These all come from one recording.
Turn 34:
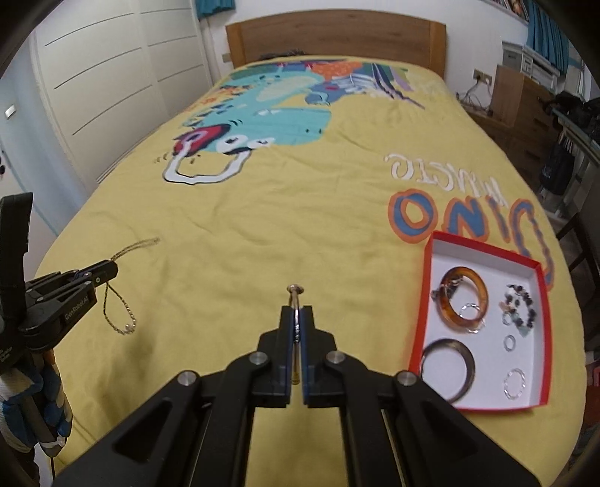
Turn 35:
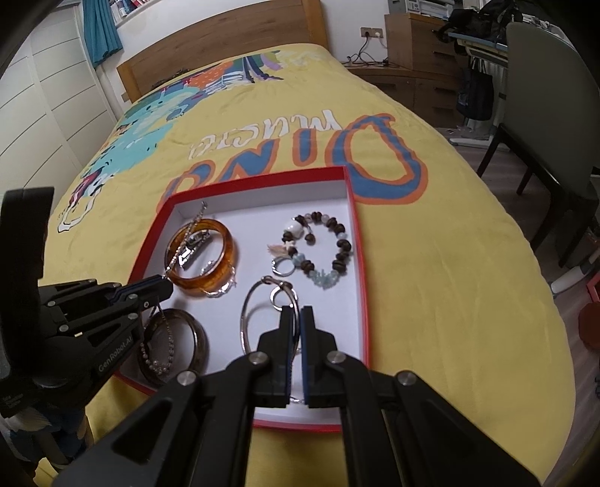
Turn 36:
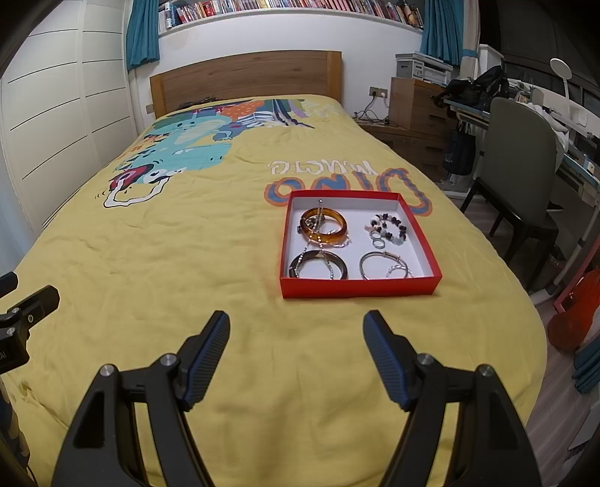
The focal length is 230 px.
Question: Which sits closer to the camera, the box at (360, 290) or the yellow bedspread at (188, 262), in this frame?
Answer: The box.

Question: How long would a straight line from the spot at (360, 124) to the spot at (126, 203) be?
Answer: 1.507 meters.

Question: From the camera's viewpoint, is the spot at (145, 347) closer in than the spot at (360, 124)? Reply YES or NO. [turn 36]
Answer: YES.

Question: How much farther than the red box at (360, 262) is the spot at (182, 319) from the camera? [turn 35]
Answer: 0.032 meters.

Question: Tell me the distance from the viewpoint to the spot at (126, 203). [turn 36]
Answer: 0.478 meters.

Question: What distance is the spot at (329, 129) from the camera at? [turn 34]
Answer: 0.511 meters.

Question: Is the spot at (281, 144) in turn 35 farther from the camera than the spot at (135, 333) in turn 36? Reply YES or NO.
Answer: YES.

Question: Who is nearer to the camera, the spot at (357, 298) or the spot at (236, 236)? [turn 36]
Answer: The spot at (357, 298).

